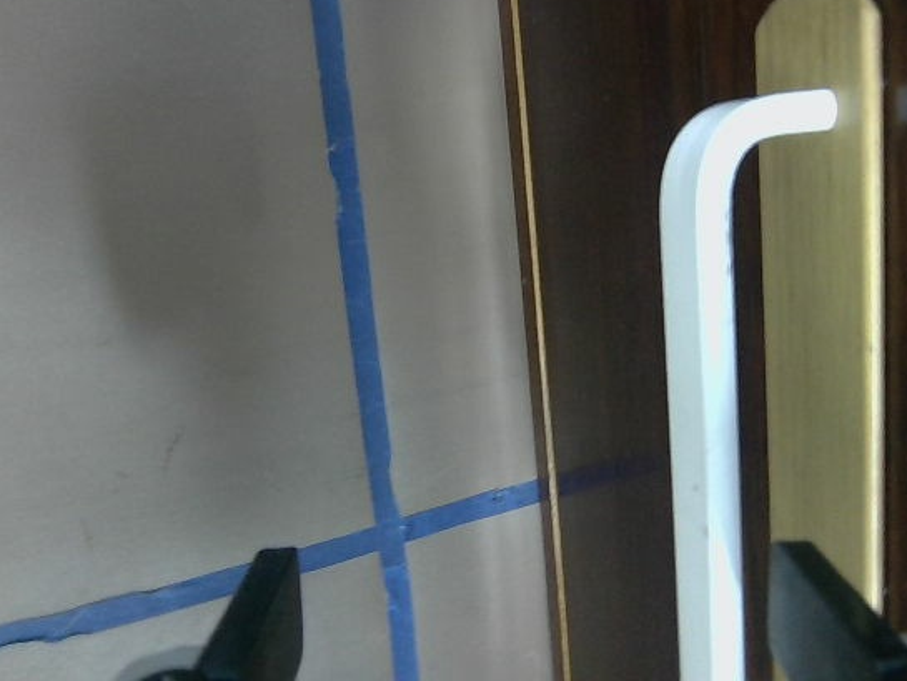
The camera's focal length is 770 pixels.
* **jaw alignment to the white handle at (708, 149):** 1 in right; 3 in up
* **finger-to-brass plate at (819, 32) gap:** 5 in
* **distance from camera to the white handle at (708, 149):** 5 in
